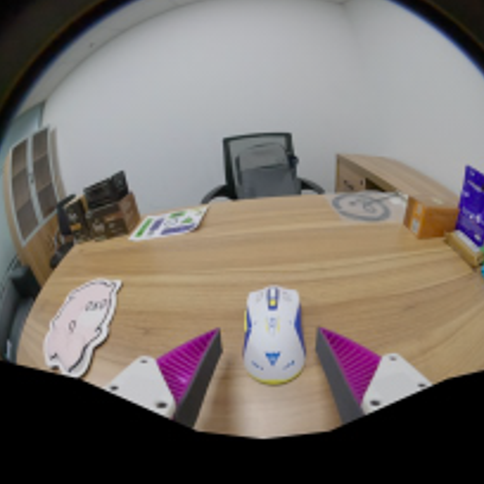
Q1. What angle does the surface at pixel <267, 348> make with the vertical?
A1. 69°

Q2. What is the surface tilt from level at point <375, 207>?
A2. 1°

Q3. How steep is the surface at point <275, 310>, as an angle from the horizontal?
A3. 1°

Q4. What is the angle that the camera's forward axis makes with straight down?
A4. 58°

